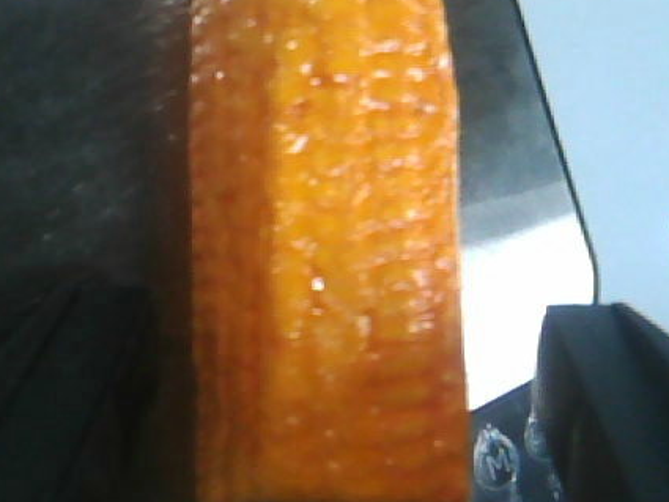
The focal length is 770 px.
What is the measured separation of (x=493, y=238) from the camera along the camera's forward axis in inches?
6.43

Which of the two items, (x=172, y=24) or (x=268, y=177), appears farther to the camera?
(x=172, y=24)

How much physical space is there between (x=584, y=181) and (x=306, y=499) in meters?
0.14

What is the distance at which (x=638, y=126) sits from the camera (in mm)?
226

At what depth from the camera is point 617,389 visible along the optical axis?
9.2 cm

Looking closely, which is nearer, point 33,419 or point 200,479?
point 33,419

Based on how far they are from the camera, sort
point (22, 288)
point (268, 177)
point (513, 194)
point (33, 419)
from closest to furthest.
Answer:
1. point (33, 419)
2. point (268, 177)
3. point (22, 288)
4. point (513, 194)

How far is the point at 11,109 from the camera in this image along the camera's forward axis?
0.421 feet

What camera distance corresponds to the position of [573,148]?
0.22 meters

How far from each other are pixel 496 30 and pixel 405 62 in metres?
0.06

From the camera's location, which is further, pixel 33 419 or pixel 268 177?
pixel 268 177

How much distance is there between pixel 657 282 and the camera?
0.23 meters

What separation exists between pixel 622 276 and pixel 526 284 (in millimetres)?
70

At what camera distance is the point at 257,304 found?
0.11 metres

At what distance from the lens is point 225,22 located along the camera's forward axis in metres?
0.11

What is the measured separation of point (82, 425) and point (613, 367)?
6.1 centimetres

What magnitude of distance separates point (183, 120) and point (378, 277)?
5.3cm

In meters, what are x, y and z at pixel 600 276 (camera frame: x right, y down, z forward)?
(0.076, 0.007, 0.220)

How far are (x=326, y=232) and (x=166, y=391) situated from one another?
51 millimetres

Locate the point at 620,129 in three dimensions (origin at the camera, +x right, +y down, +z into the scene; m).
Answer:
(0.084, -0.036, 0.223)

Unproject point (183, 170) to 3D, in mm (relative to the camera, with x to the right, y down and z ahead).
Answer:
(-27, -14, 139)

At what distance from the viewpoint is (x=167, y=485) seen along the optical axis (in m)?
0.14

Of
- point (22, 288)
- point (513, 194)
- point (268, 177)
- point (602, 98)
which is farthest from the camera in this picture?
point (602, 98)
